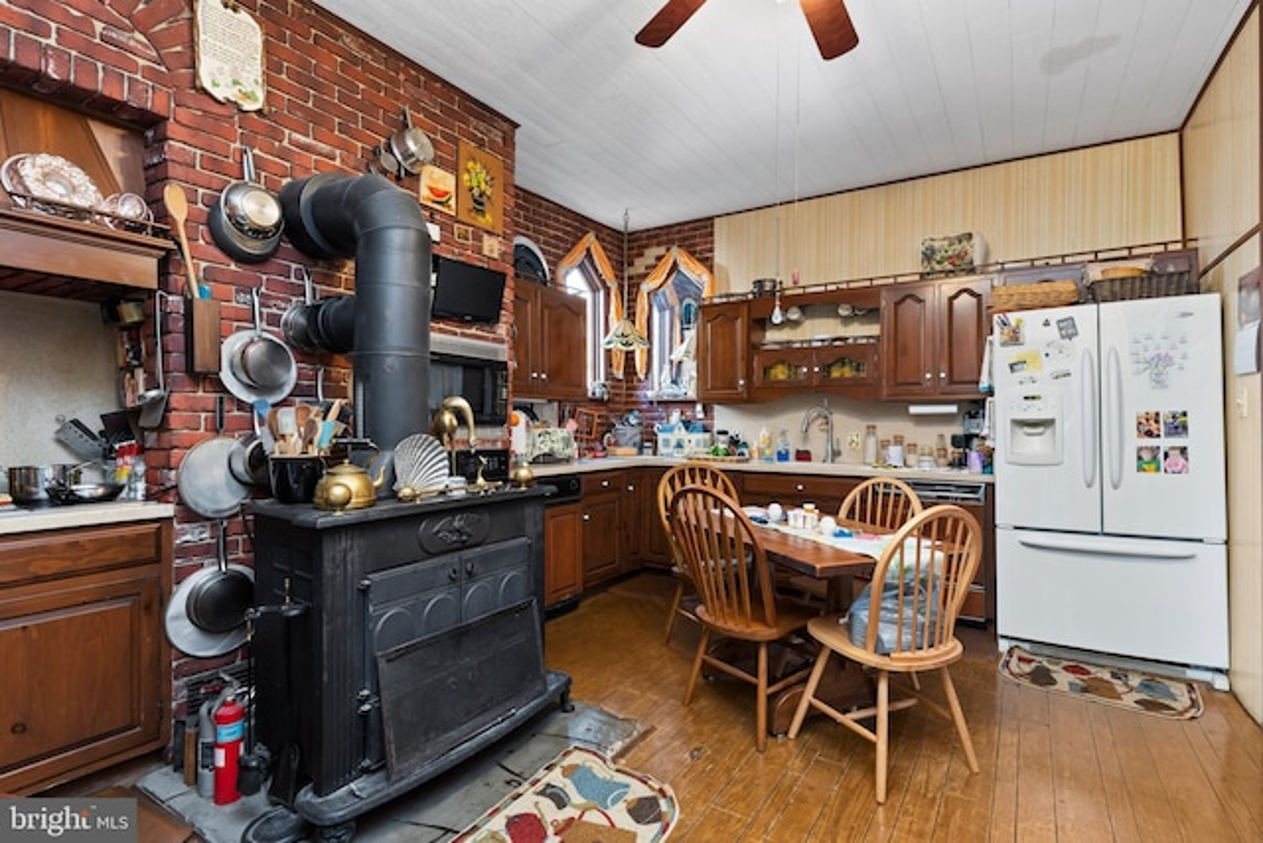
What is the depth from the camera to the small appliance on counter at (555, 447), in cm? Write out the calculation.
Edges: (529, 445), (576, 445)
Physical size across the line of sight ~ 31.3 cm
Apparent size = 576 - 529 = 47 px
Focal length ~ 610 px
Depth = focal length * physical size / apparent size = 610 * 31.3 / 47 = 406.2 cm
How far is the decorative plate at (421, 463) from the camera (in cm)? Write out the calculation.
Edges: (421, 433), (421, 493)
Physical size across the line of sight ~ 20.6 cm
Apparent size = 493 - 433 = 60 px
Depth = focal length * physical size / apparent size = 610 * 20.6 / 60 = 209.4 cm
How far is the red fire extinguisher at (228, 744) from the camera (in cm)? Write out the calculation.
Edges: (229, 695), (228, 805)
Physical size across the line of sight ~ 34.3 cm
Apparent size = sqrt((229 - 228)**2 + (805 - 695)**2) = 110 px
Depth = focal length * physical size / apparent size = 610 * 34.3 / 110 = 190.2 cm
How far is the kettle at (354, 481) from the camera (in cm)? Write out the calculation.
Edges: (316, 484), (384, 483)
Physical size across the line of sight ~ 20.5 cm
Apparent size = sqrt((384 - 316)**2 + (484 - 483)**2) = 68 px
Depth = focal length * physical size / apparent size = 610 * 20.5 / 68 = 183.9 cm
